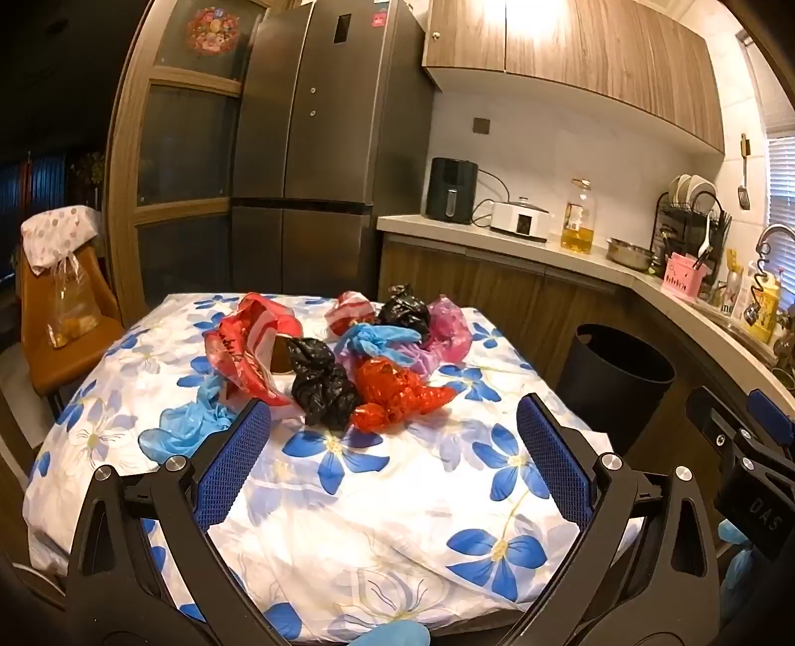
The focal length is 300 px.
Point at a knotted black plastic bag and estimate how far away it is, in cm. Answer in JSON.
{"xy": [324, 391], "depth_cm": 31.1}
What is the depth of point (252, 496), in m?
0.21
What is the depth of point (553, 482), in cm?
7.6
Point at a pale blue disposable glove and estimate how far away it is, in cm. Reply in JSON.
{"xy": [368, 339], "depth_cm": 37.0}
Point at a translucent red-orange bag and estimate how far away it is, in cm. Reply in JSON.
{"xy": [393, 391], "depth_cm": 31.6}
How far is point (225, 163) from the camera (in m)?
1.16
